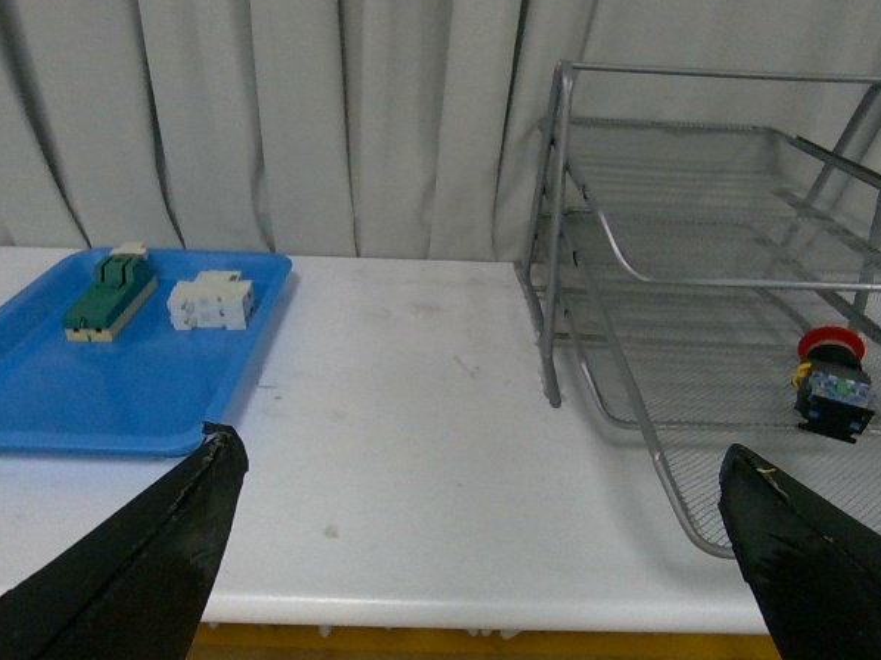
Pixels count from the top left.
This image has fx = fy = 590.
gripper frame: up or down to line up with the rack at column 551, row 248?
down

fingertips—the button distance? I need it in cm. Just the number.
33.8

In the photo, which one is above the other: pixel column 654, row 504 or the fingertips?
the fingertips

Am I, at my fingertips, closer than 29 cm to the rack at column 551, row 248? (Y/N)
N

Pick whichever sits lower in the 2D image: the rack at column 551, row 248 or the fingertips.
the fingertips

